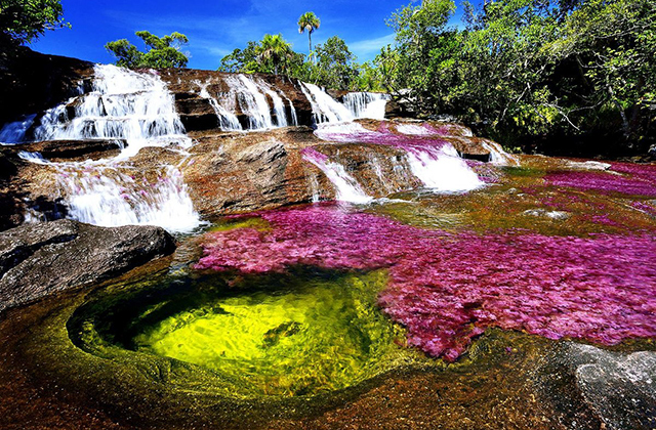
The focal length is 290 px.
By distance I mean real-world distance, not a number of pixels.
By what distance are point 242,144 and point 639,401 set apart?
43.9 ft

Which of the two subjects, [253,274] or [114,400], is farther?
[253,274]

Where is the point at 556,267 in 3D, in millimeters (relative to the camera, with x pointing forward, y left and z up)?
(5137, -4104, -950)

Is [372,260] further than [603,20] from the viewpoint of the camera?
No

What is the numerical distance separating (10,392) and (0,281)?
3.28m

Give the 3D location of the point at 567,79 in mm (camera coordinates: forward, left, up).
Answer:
(21922, -18380, 10430)

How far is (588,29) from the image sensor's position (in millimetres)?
17469

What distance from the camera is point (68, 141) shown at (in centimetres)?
1164

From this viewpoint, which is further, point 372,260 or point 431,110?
point 431,110

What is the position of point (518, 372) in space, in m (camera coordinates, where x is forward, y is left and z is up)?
(2.79, -1.86, -1.54)

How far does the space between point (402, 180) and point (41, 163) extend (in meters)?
13.6

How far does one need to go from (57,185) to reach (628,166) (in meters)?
27.3

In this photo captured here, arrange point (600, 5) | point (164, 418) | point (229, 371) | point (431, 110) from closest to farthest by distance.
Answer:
point (164, 418), point (229, 371), point (600, 5), point (431, 110)

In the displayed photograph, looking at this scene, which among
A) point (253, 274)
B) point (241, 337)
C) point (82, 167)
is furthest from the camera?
point (82, 167)

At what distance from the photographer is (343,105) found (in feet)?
88.9

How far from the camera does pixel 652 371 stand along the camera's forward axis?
2.51 m

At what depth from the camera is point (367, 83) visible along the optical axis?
50.8m

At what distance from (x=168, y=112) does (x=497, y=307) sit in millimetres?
18385

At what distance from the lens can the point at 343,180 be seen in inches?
472

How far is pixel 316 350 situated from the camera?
3.49 metres

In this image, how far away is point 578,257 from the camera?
5.49 m

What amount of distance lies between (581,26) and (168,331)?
26850 millimetres

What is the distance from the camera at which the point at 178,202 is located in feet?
32.0
